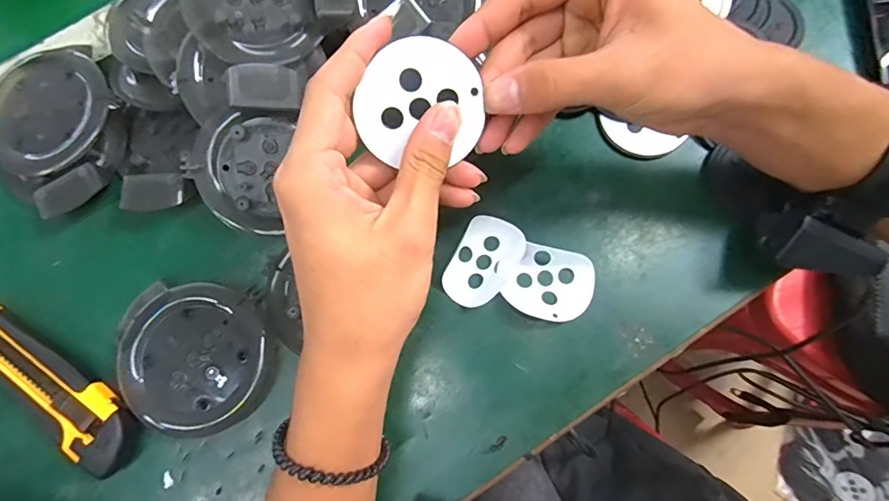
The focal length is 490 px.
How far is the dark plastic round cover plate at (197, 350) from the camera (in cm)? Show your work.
Edge pixels: (116, 359), (278, 359)
Real size ≈ 10.1 cm
Size in the image = 278 - 116 = 162 px
Depth = focal length * real size / size in the image = 490 * 10.1 / 162 = 30.5 cm
